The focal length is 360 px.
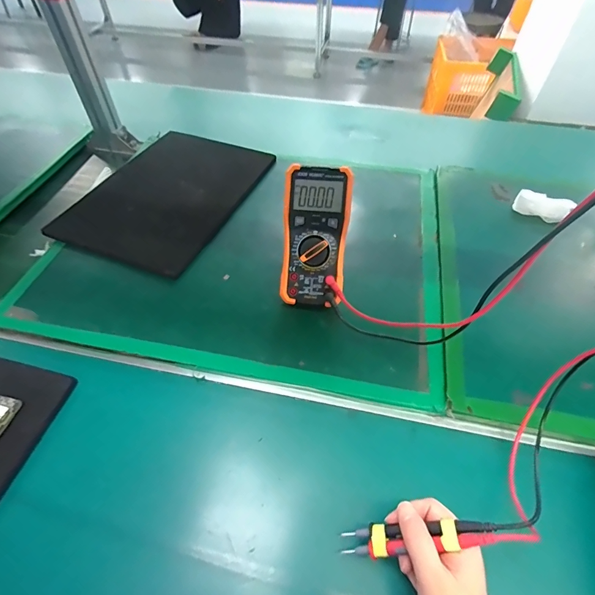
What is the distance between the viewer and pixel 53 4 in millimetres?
529

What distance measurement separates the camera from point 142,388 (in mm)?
440

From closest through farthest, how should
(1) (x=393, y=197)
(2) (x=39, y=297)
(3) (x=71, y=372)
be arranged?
1. (3) (x=71, y=372)
2. (2) (x=39, y=297)
3. (1) (x=393, y=197)

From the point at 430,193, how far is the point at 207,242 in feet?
1.306

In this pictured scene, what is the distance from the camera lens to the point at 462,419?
0.403 meters

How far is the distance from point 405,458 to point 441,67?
7.160ft

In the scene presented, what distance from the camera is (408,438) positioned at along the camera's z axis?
40.0 centimetres

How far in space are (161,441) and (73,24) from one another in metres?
0.641

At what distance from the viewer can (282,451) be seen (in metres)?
0.416

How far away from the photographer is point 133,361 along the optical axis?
1.479 feet

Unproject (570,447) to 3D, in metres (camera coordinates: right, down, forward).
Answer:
(0.298, 0.163, 0.391)

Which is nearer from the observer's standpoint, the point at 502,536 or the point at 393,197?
the point at 502,536

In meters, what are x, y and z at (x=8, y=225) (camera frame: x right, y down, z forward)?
(-0.491, -0.122, 0.610)

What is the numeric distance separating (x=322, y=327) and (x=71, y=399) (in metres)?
0.312

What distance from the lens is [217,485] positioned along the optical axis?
1.331 ft

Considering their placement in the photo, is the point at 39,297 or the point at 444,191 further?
the point at 444,191

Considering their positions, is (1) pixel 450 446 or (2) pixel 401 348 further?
(2) pixel 401 348

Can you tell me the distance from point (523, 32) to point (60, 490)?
199.5 cm

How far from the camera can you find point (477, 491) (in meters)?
0.375

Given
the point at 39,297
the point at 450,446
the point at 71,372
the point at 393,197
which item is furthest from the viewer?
the point at 393,197

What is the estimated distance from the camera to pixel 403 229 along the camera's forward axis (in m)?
0.584

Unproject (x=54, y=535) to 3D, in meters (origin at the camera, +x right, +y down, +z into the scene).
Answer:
(-0.241, 0.237, 0.356)

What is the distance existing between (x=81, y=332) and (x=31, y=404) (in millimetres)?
95
